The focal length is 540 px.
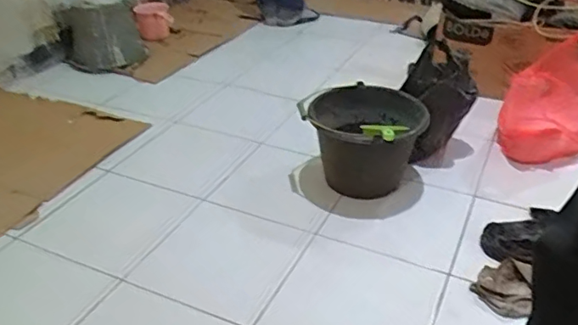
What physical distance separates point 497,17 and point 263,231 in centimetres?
96.0

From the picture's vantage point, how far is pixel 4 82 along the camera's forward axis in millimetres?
1876

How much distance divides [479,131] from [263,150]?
2.028ft

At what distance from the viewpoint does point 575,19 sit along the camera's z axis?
160.1 cm

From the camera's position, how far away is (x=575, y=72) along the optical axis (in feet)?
4.544

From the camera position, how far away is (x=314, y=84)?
2.086 m

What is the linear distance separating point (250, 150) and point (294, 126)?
164 millimetres

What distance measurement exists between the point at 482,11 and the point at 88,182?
1251 millimetres

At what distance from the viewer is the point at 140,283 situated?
3.865 ft

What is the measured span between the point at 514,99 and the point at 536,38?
269 mm

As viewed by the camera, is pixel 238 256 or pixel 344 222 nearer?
pixel 344 222

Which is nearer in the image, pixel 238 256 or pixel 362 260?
pixel 362 260

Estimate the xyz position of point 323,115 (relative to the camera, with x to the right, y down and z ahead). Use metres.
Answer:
(0.084, -0.112, 1.297)

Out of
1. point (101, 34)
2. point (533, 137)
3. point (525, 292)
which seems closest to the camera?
point (525, 292)

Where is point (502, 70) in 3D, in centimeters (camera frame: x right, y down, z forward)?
(63.4, -27.4, 158.7)

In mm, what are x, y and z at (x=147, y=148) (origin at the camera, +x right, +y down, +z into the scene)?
(-400, -40, 1525)

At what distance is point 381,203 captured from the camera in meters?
1.286

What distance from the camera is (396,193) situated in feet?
4.289

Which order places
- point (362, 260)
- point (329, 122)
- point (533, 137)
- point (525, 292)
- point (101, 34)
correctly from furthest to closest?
point (101, 34)
point (533, 137)
point (329, 122)
point (362, 260)
point (525, 292)

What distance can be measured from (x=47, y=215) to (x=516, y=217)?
109.9 cm

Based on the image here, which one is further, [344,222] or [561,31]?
[561,31]

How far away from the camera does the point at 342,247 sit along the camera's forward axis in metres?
1.181

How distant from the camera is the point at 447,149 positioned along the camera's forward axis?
57.30 inches
